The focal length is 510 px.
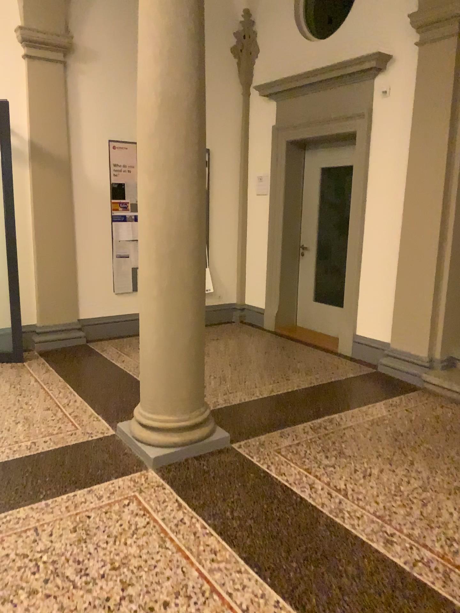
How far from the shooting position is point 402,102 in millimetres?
4344

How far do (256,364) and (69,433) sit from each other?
194 centimetres

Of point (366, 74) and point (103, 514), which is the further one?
point (366, 74)

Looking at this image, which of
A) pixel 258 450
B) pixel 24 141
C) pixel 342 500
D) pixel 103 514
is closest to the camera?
pixel 103 514

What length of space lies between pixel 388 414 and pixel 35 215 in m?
3.60

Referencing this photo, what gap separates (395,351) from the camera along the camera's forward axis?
179 inches

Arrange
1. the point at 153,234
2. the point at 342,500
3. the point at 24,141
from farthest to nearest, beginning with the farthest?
the point at 24,141, the point at 153,234, the point at 342,500

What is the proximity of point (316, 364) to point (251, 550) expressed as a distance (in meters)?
2.72

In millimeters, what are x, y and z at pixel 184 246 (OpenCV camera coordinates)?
(-250, -298, 2859)

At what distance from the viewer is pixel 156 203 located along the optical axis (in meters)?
2.77

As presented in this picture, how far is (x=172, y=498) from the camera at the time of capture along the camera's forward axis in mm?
2529

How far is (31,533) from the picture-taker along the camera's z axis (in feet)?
7.35

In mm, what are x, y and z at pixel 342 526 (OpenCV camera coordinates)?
(521, 1042, 2338)

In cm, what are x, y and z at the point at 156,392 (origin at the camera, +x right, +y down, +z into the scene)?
(-43, 54, 296)

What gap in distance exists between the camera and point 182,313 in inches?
115

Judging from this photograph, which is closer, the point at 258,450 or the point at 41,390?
the point at 258,450

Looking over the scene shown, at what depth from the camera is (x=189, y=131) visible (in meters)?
2.78

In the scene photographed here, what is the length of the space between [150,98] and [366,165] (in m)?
2.64

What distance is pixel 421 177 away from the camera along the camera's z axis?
418cm

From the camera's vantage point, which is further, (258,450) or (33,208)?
(33,208)

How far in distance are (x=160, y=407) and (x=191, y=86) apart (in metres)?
1.81

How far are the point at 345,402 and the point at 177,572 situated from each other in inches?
83.1

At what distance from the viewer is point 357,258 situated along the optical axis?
4.87 m
